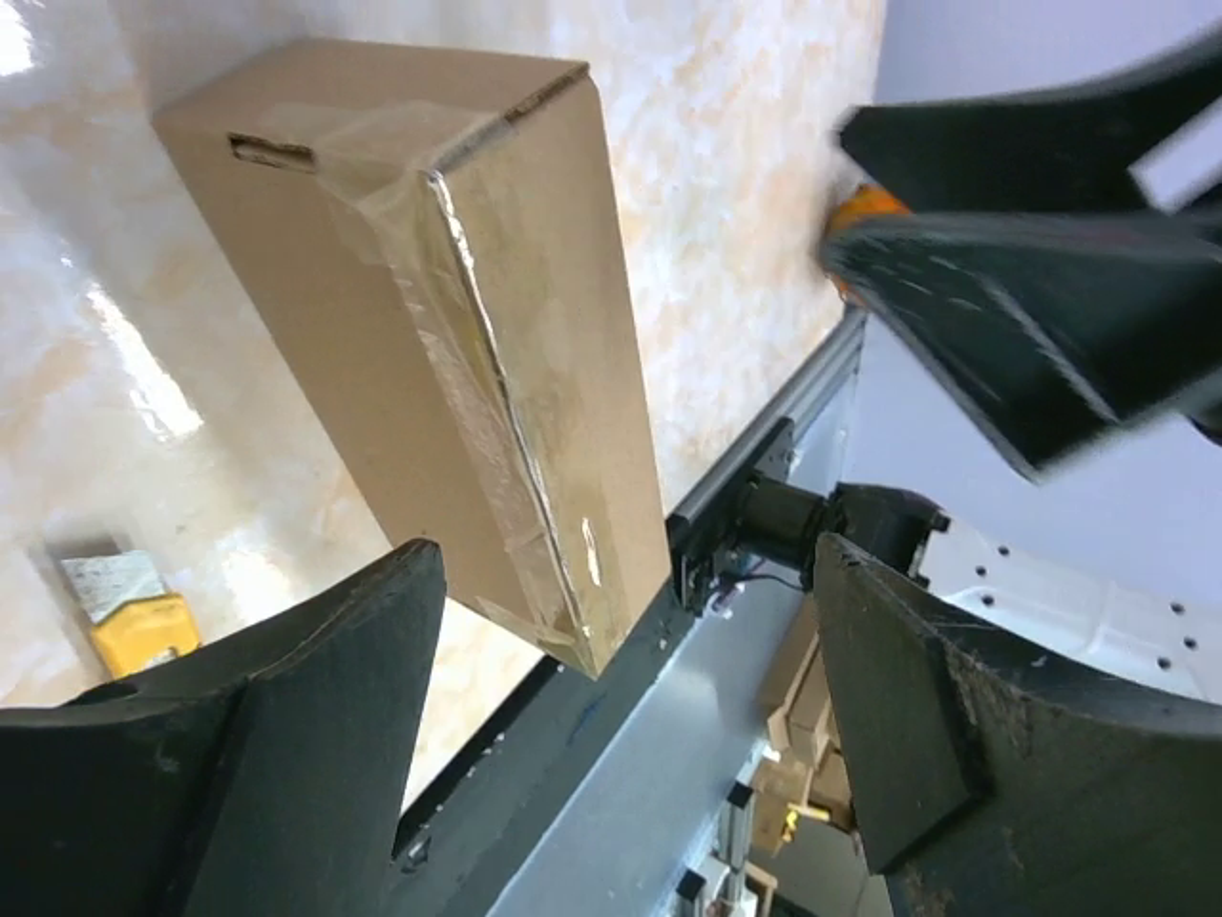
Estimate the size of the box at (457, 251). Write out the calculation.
Real size ~ 18.8 cm
Opposite edges: (337, 41), (654, 595)
Size in pixels = sqrt((654 - 337)**2 + (595 - 41)**2) = 638 px
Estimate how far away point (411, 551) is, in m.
0.14
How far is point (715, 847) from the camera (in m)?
0.92
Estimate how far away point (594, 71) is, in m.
0.30
